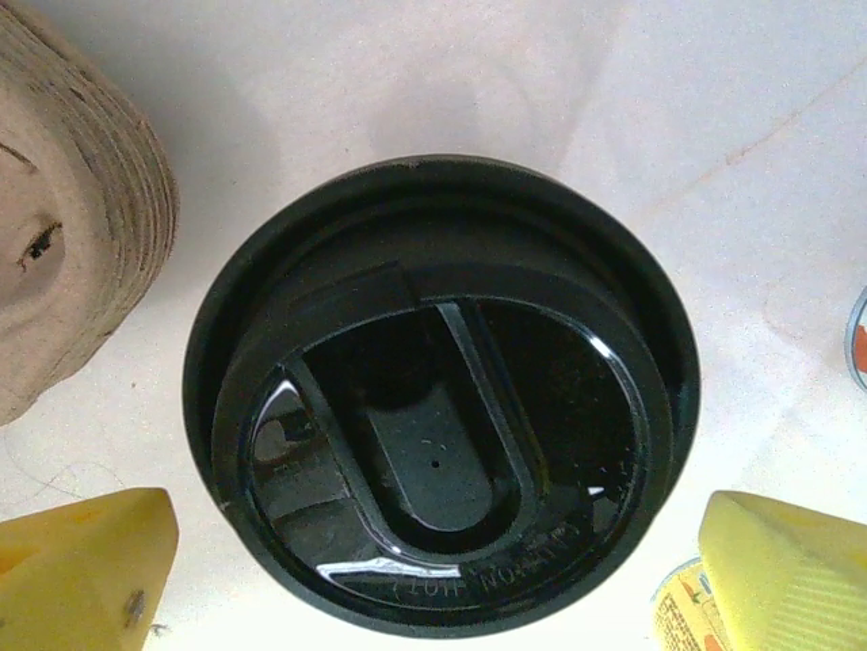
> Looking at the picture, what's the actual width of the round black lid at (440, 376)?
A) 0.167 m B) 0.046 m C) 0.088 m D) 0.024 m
C
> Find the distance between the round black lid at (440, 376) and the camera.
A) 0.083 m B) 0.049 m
A
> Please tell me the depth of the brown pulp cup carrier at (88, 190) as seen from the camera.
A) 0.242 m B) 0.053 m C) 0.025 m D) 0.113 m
D
